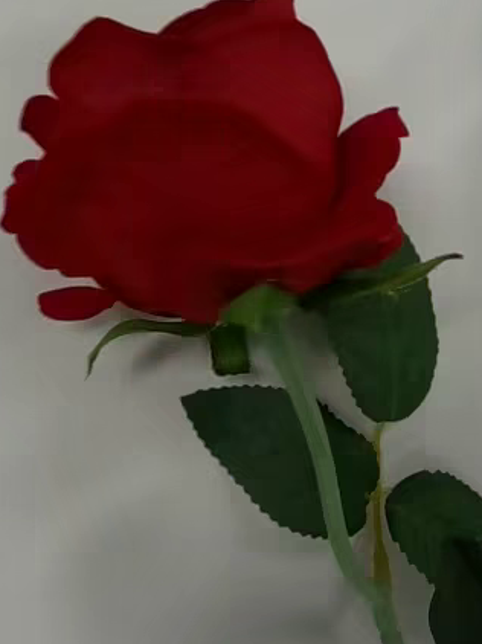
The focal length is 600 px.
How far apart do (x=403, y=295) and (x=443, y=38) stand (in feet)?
0.27

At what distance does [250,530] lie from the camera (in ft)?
0.56

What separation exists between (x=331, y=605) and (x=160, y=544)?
51 millimetres

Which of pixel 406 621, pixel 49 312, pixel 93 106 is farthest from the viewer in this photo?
pixel 406 621

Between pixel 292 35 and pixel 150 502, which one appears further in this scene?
pixel 150 502

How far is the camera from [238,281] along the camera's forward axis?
12.0 cm

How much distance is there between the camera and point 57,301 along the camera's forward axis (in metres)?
0.15

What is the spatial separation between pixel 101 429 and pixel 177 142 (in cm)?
8.9

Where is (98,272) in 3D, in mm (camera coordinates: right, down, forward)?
(-30, -10, 123)

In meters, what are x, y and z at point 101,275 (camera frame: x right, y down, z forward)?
(-0.029, -0.010, 0.123)

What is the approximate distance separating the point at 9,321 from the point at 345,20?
0.13 m

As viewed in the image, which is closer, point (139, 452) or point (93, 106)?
point (93, 106)

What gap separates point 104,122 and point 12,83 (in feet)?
0.23

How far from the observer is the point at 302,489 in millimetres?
168

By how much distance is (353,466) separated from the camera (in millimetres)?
172

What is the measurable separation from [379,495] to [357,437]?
18 mm

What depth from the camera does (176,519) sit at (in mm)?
168

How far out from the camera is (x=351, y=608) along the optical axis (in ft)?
0.58

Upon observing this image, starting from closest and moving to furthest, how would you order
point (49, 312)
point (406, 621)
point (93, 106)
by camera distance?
point (93, 106)
point (49, 312)
point (406, 621)

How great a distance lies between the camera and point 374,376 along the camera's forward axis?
0.561 feet

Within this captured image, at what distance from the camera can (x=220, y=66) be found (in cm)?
10.7

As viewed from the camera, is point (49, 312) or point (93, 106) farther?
point (49, 312)

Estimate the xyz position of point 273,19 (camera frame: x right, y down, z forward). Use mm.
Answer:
(7, -60, 113)
